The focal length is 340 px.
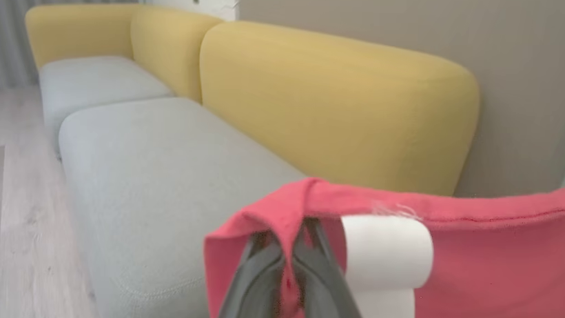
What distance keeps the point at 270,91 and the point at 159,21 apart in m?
1.17

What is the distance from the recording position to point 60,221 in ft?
4.19

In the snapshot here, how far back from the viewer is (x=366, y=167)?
0.83 meters

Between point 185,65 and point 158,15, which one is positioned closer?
point 185,65

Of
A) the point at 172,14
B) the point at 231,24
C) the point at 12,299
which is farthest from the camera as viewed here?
the point at 172,14

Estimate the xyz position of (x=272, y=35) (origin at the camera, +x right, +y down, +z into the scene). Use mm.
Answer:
(-34, -419, 1166)

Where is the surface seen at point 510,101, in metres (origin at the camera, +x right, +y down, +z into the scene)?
(0.558, -0.142, 0.813)

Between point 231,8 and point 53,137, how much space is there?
3.532 ft

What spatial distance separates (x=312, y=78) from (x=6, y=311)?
1077mm

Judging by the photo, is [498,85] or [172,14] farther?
[172,14]

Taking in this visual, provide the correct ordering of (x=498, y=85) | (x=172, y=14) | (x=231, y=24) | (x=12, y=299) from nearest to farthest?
(x=498, y=85) < (x=12, y=299) < (x=231, y=24) < (x=172, y=14)

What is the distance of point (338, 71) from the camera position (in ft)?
2.88

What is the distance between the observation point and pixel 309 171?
40.15 inches

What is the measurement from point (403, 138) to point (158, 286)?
577mm

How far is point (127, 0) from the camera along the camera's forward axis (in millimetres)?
3226

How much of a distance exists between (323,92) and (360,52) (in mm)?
138

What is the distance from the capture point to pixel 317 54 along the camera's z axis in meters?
0.96

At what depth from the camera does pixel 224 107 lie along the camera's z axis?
144.5 cm

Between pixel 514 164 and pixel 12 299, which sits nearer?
pixel 514 164

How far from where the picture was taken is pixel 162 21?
6.138ft

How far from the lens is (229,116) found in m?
1.42

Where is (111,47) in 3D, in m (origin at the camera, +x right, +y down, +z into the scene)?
(-1.224, -0.794, 2.431)

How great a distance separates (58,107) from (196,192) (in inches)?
40.15
